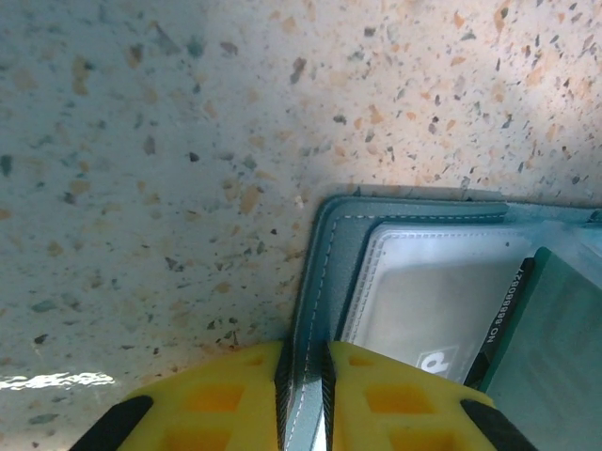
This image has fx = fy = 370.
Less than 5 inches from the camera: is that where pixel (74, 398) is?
yes

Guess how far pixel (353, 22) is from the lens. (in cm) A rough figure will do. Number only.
6

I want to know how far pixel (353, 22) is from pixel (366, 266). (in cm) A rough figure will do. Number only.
5

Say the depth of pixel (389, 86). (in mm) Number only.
72

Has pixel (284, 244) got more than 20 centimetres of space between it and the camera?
no

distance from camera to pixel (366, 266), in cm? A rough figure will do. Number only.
8

